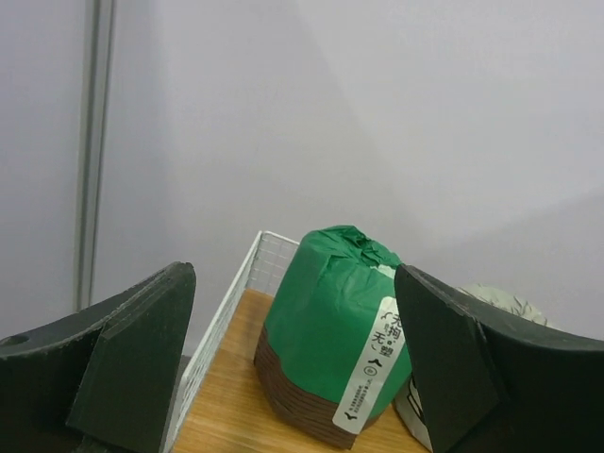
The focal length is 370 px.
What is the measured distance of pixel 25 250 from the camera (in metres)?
0.556

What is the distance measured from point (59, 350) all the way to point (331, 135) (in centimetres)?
58.5

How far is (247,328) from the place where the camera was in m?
0.338

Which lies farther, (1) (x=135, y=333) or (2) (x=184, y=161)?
(2) (x=184, y=161)

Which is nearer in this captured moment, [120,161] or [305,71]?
[305,71]

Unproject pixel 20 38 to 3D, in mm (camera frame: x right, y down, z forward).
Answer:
(-348, -235, 452)

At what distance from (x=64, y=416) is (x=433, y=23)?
0.631 metres

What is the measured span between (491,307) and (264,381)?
209 millimetres

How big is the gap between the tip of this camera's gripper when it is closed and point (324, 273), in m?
0.077

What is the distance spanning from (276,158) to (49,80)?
341mm

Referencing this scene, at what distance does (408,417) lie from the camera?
11.58 inches

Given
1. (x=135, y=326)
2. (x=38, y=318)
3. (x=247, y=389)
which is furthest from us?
(x=38, y=318)

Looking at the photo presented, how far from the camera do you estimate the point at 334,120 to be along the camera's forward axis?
60.6 centimetres

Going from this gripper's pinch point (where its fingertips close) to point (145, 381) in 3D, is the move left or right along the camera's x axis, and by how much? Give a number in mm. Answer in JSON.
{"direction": "left", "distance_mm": 41}

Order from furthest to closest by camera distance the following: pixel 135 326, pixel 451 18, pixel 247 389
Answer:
pixel 451 18, pixel 247 389, pixel 135 326

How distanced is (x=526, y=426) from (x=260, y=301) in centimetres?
32.5

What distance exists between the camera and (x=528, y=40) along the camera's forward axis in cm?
55.1

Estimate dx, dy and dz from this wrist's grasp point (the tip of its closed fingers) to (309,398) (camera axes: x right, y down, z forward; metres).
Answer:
(0.007, 0.092, 0.090)

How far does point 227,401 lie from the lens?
0.265 metres

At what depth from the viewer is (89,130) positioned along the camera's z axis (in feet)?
1.947

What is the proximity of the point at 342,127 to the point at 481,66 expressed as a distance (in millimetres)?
232

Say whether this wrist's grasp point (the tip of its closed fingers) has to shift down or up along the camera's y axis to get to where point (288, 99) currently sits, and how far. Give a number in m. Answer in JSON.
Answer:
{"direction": "up", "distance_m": 0.225}

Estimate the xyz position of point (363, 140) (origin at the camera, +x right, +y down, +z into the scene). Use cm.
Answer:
(10.2, -14.8, 61.9)

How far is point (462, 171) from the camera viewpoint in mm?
638

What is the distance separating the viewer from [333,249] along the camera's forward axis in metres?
0.256

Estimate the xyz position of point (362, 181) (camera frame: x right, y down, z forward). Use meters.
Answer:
(0.105, -0.082, 0.651)

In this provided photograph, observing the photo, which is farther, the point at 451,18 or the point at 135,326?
the point at 451,18
